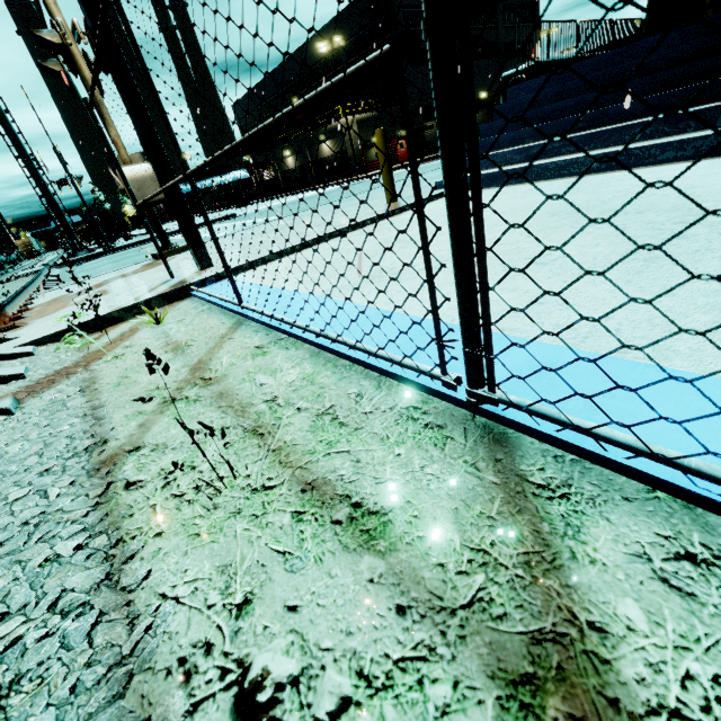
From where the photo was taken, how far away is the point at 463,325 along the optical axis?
1.15 m

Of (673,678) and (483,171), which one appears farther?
(483,171)

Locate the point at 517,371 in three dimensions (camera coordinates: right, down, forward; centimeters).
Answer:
(60, 4, 138)

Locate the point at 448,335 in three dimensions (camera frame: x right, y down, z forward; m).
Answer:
(0.44, -0.12, 1.78)

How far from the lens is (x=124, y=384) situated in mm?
2338

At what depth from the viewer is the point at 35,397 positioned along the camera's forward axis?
240 cm

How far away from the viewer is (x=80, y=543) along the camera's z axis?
3.79 ft

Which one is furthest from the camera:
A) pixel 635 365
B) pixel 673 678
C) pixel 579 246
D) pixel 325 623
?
pixel 579 246

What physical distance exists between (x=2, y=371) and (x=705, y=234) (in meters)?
4.88

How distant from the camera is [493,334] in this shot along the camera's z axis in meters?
1.68

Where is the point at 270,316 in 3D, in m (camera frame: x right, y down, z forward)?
(-0.63, -0.31, 2.52)

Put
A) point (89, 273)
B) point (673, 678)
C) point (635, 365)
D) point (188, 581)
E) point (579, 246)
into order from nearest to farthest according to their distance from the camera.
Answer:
point (673, 678), point (188, 581), point (635, 365), point (579, 246), point (89, 273)

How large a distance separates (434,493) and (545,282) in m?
1.57

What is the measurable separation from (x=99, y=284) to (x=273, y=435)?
21.8ft

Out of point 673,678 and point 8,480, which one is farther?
point 8,480

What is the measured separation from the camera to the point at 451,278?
8.21ft

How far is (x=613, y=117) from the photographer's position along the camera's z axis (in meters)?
5.24

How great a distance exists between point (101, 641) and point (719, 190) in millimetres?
4427

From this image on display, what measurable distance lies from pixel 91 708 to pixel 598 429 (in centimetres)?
134

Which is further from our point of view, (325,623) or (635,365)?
(635,365)

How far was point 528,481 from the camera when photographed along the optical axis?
39.4 inches

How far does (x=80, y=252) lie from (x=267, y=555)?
81.9 feet

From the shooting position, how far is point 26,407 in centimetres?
224
